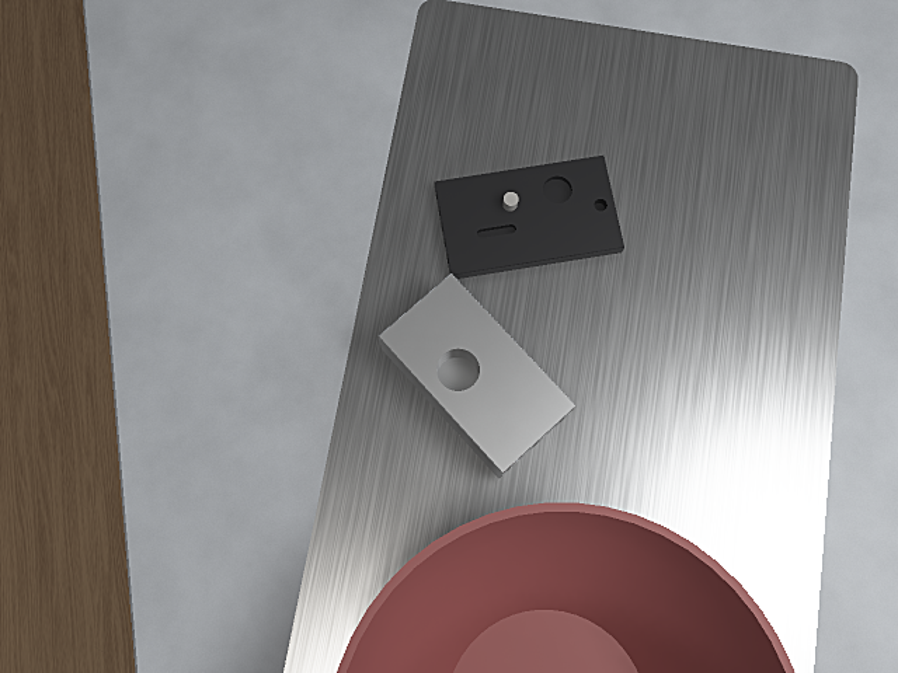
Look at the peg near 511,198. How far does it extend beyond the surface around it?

About 0.4 in

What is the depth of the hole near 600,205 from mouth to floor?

About 0.3 in

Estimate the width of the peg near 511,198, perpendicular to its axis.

About 0.4 in

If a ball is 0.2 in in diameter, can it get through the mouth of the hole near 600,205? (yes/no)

Yes

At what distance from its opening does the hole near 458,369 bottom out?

About 1.0 in

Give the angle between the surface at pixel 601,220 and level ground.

About 0 degrees

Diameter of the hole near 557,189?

About 0.7 in

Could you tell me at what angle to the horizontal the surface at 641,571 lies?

About 61 degrees

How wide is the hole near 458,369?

About 1.0 in

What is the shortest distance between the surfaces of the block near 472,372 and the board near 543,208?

About 0.3 in

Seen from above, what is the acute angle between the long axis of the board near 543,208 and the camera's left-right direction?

About 10 degrees

